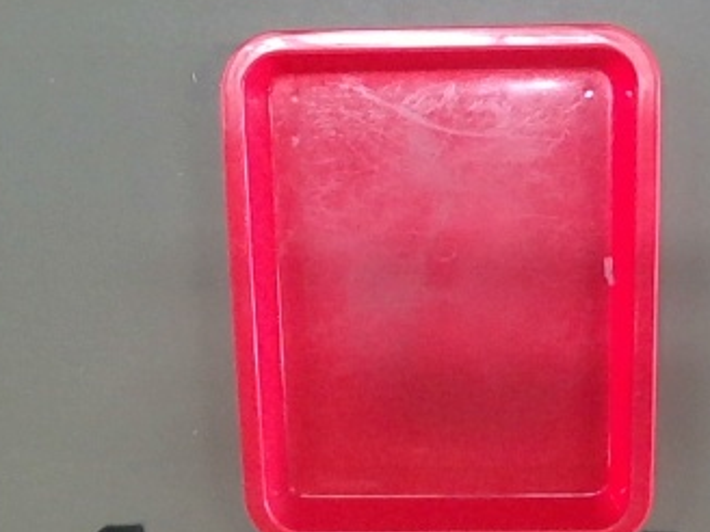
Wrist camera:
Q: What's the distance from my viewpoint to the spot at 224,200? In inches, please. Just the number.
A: 22.1
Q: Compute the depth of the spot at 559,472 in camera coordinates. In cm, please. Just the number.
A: 55.9
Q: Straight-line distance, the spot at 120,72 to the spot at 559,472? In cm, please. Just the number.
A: 39.2
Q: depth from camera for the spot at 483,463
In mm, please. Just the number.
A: 565
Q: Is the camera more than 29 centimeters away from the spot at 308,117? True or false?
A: true
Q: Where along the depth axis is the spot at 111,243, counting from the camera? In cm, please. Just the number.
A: 57.8
